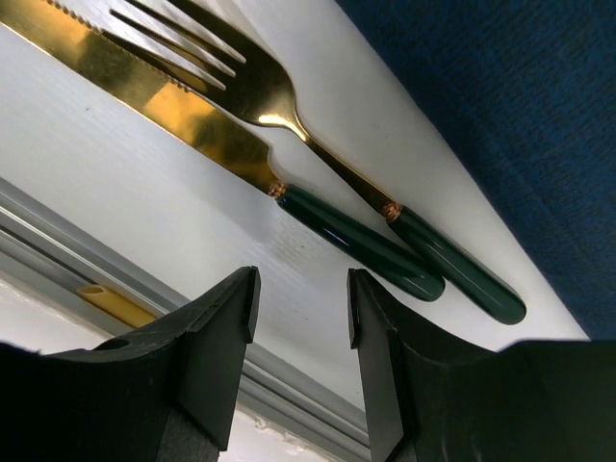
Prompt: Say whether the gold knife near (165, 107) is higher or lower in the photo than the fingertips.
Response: higher

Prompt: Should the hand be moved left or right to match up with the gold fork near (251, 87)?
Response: left

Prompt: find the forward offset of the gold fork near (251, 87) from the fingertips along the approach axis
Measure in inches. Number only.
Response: 1.3

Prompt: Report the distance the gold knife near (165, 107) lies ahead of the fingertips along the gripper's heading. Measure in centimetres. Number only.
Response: 3.2

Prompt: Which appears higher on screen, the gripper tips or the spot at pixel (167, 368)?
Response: the gripper tips

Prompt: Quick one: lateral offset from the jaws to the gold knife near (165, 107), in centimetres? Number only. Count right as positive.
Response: -4.6

